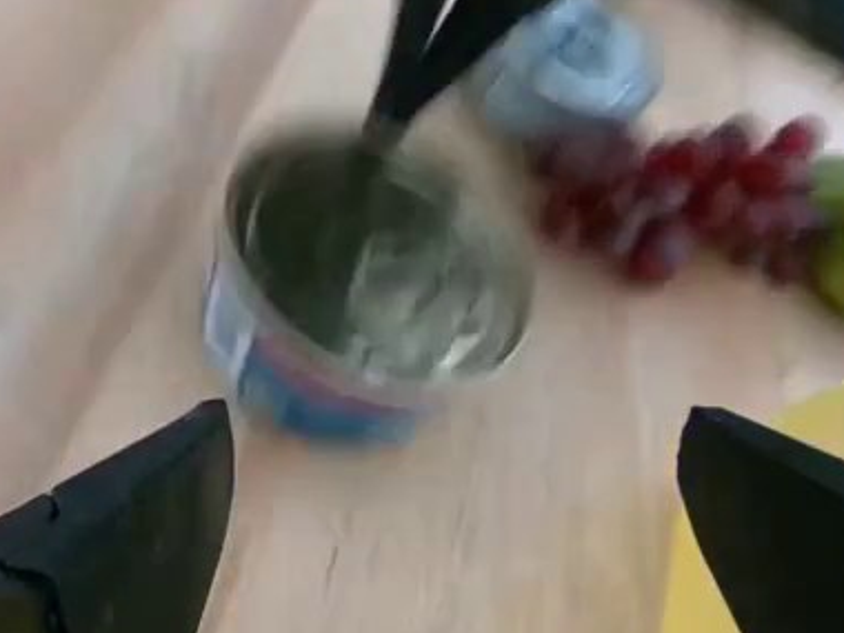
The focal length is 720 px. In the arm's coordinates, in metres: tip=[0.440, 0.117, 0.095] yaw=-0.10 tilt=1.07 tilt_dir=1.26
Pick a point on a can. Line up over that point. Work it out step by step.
Can: pixel (332, 194)
Going straight down, the gripper lands at: (299, 595)
Offset right in the picture ≈ -0.012 m (measured in the arm's xy plane; from this camera angle, the point appears right of the landing spot)
Offset up in the picture ≈ 0.083 m
Picture right, in the arm's axes = (cos(yaw), sin(yaw)) = (cos(-0.10), sin(-0.10)) = (0.995, -0.100)
Picture up, in the arm's axes = (-sin(yaw), cos(yaw)) = (0.100, 0.995)
Move = offset right × picture right + offset up × picture up = -0.012 × (0.995, -0.100) + 0.083 × (0.100, 0.995) = (-0.004, 0.084) m
Goal = tip + move = (0.440, 0.117) + (-0.004, 0.084) = (0.436, 0.201) m
Length of the move = √((-0.004)² + 0.084²) = 0.084 m
Lined up to begin with (within 0.02 m)? 0.084 ≥ 0.02, so no
